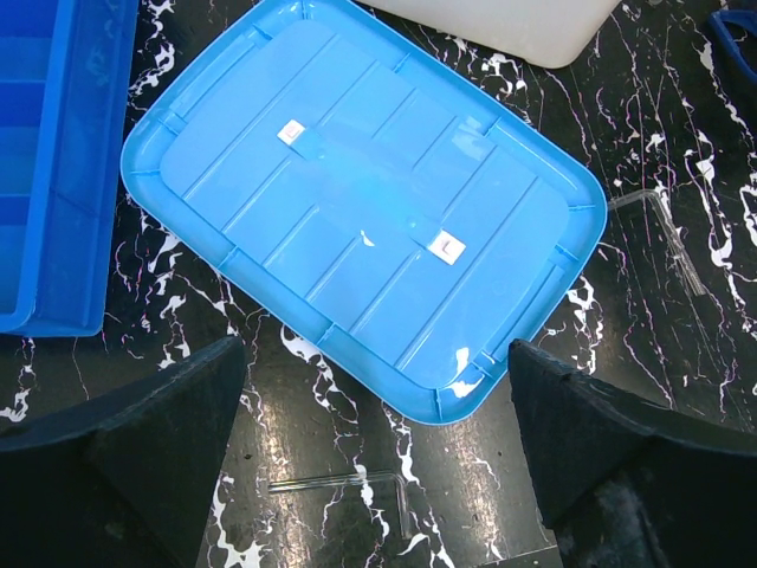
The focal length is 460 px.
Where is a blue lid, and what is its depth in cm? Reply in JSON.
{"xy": [411, 227], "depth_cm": 35.6}
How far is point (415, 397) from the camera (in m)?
0.333
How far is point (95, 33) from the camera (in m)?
0.333
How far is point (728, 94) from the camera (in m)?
0.401
